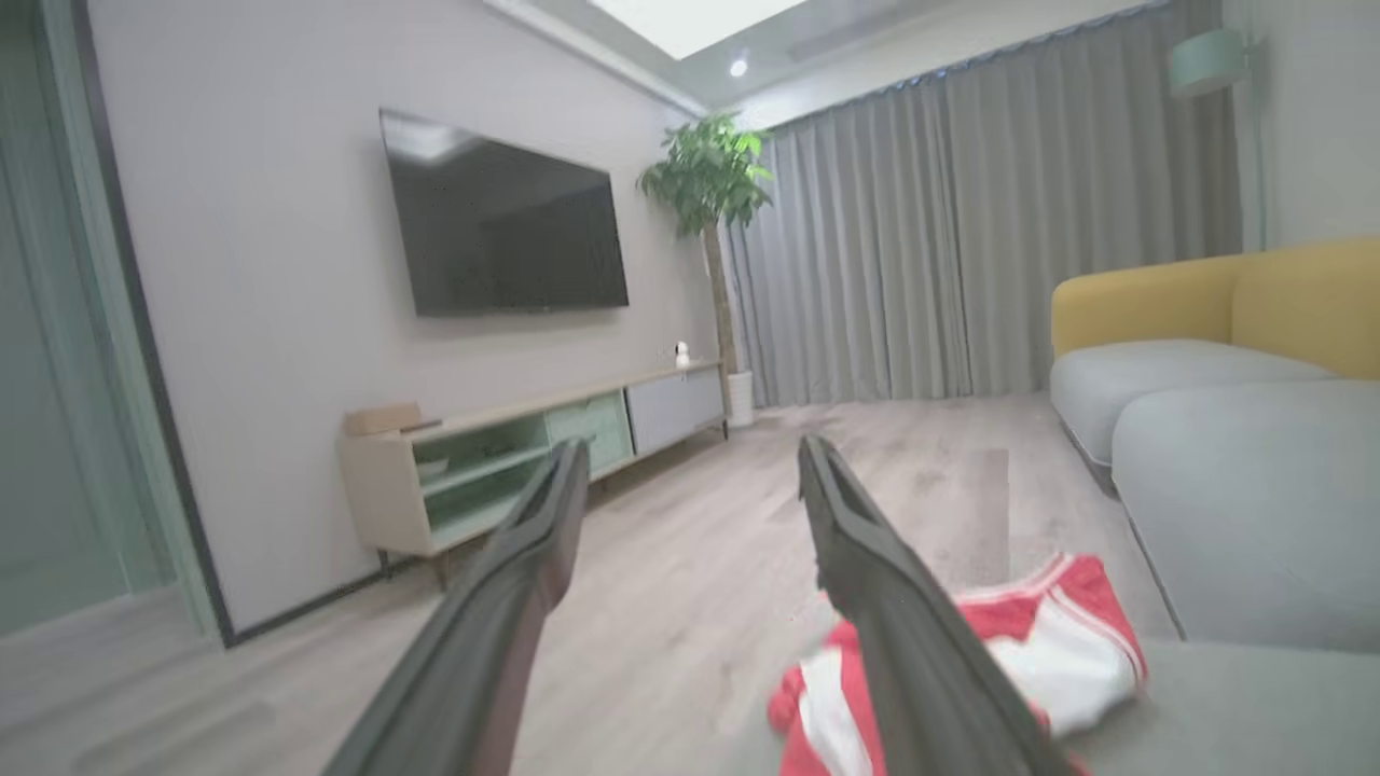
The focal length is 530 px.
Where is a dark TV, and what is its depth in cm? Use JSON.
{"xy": [505, 208], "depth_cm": 219.0}
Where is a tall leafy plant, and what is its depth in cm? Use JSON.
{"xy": [702, 181], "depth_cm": 310.4}
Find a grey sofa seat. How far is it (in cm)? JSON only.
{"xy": [1247, 459], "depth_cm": 78.7}
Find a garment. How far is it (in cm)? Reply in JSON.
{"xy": [1047, 621], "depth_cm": 38.5}
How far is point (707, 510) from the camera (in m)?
2.054
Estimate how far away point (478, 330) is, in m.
2.187
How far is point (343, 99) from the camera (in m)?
1.744
